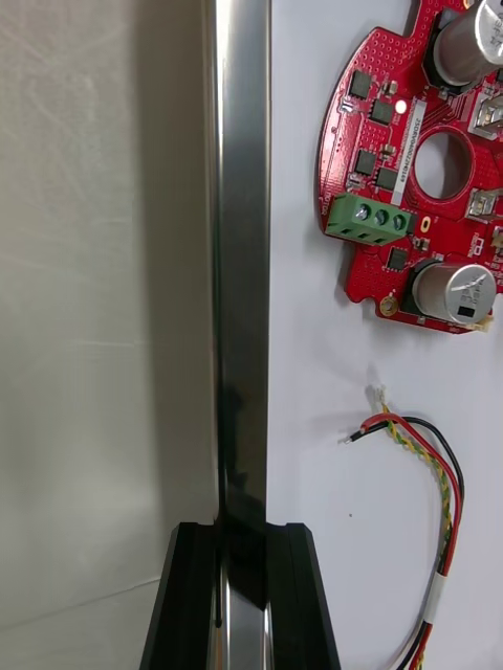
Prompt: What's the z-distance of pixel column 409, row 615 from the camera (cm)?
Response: 22.5

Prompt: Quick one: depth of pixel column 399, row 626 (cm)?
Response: 22.5

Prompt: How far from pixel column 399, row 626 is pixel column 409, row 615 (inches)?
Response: 0.3

